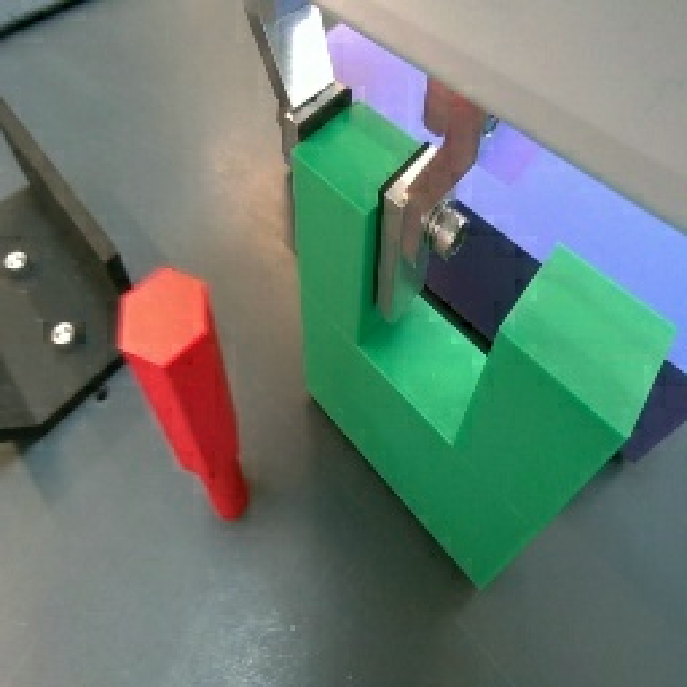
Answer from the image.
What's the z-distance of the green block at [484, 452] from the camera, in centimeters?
12.6 centimetres
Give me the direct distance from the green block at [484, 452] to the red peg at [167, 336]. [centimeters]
9.3 centimetres
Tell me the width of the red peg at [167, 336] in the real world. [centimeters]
2.0 centimetres
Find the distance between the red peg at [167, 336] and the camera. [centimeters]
9.8 centimetres
